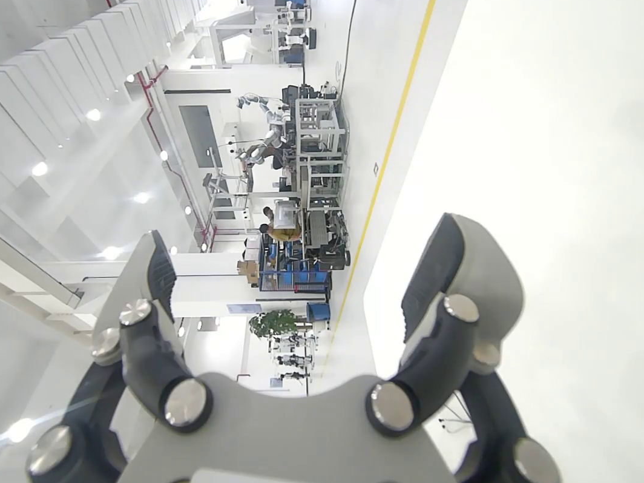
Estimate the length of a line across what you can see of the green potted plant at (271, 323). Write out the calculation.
Real size: about 106.7 cm
Edges: (250, 328), (295, 319)
Size in the image = sqrt((295 - 250)^2 + (328 - 319)^2) = 46 px
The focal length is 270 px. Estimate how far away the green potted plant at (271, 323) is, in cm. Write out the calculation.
Distance from the camera = focal length * real size / size in the image = 270 * 106.7 / 46 = 626.3 cm
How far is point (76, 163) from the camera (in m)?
4.192
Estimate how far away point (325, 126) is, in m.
4.381
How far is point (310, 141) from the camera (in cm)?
457.3
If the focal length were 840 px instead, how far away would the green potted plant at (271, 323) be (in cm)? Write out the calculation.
Distance from the camera = focal length * real size / size in the image = 840 * 106.7 / 46 = 1948.4 cm
